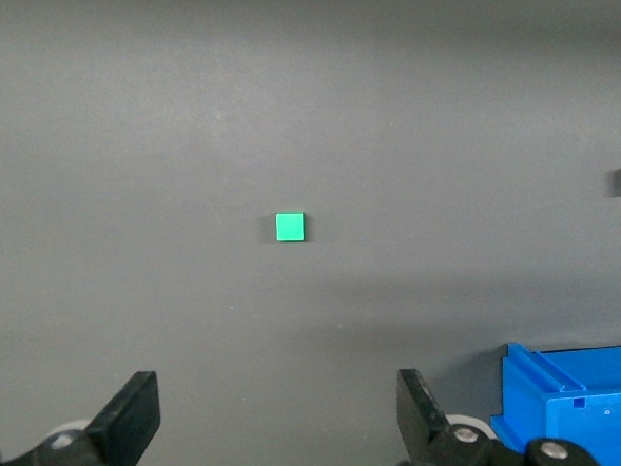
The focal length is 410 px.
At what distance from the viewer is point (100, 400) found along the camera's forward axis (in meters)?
0.59

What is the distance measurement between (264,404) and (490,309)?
36.0 cm

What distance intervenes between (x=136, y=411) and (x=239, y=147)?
46.5 centimetres

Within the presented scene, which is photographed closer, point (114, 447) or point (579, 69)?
point (114, 447)

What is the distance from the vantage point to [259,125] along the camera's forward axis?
1.823 ft

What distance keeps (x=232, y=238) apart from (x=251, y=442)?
12.27 inches

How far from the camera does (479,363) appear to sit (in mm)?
598

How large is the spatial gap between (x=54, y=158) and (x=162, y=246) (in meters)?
0.19

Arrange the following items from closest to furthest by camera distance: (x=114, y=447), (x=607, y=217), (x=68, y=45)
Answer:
1. (x=114, y=447)
2. (x=68, y=45)
3. (x=607, y=217)

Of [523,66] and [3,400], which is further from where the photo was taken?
[3,400]

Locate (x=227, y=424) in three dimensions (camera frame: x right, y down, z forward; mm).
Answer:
(-125, 288, 603)

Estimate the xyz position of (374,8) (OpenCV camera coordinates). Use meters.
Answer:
(0.084, -0.293, 0.540)

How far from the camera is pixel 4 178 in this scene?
0.56m

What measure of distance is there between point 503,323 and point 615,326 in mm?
166

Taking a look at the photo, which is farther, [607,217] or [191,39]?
[607,217]

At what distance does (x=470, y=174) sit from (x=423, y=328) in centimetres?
22.8

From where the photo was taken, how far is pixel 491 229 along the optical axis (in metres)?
0.58

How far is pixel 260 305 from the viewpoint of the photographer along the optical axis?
584 millimetres

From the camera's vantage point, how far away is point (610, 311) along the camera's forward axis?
1.947 ft

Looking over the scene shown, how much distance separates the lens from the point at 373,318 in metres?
0.59

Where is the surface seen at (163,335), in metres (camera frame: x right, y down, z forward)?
(-0.213, 0.150, 0.586)

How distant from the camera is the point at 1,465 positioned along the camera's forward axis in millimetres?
101

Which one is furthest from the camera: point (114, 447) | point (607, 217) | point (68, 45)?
point (607, 217)
